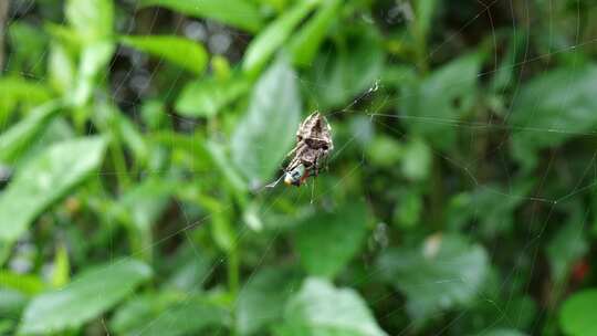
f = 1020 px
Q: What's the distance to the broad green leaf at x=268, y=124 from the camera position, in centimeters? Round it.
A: 48
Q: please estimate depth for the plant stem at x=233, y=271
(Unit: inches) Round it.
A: 20
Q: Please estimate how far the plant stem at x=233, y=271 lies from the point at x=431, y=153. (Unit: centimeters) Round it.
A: 15
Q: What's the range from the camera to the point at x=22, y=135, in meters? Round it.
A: 0.50
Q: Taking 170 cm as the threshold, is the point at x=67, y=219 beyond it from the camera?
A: no
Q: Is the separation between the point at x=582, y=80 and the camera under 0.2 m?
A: no
